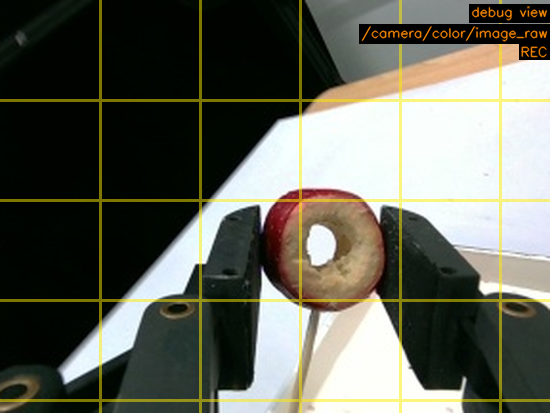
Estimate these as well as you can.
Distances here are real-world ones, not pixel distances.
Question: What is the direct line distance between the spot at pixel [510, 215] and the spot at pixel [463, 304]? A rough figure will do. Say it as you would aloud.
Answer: twenty centimetres

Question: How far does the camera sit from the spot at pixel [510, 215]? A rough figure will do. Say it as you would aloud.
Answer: twenty-four centimetres

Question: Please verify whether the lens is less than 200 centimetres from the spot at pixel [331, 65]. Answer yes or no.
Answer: yes

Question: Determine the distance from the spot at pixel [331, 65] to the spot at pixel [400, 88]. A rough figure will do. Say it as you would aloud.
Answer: one hundred two centimetres

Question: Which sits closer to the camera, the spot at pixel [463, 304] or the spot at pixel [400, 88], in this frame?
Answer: the spot at pixel [463, 304]

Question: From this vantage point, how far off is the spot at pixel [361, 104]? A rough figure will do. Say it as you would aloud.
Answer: forty-eight centimetres

